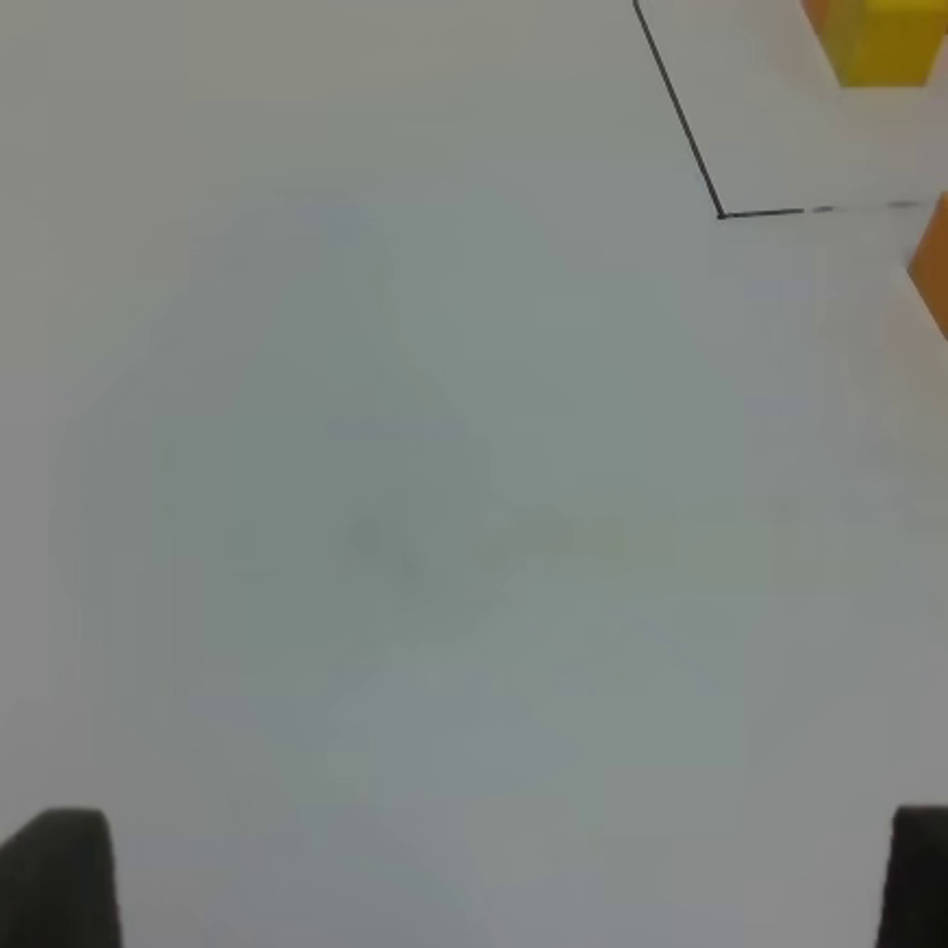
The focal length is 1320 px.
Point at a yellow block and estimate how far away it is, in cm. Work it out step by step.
Pixel: (879, 42)
Opposite edges: (825, 43), (940, 43)
Span in the image = 940 − 825 = 115 px
Real span ≈ 5.0 cm
Distance = focal length × real span / span in the image = 1320 × 5.0 / 115 = 57.4 cm
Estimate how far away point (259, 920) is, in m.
0.361
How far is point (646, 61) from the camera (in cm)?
60.4
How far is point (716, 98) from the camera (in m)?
0.590
